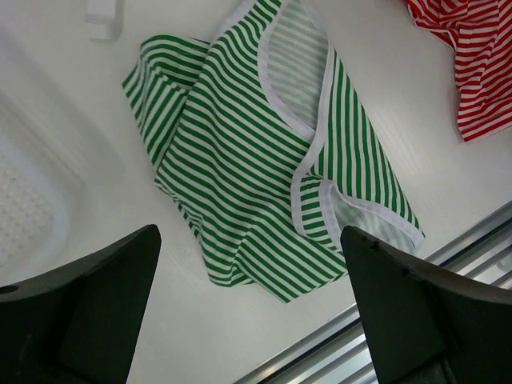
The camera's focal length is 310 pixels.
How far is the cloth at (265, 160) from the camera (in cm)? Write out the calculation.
True span ~ 27.3 cm
Opposite edges: (210, 44), (325, 283)
Apparent span = sqrt((325 - 210)**2 + (283 - 44)**2) = 265 px
Distance from the camera = focal length * true span / apparent span = 310 * 27.3 / 265 = 31.9 cm
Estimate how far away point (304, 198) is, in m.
0.294
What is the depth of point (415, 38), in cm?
35.5
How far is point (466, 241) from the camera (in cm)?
38.2
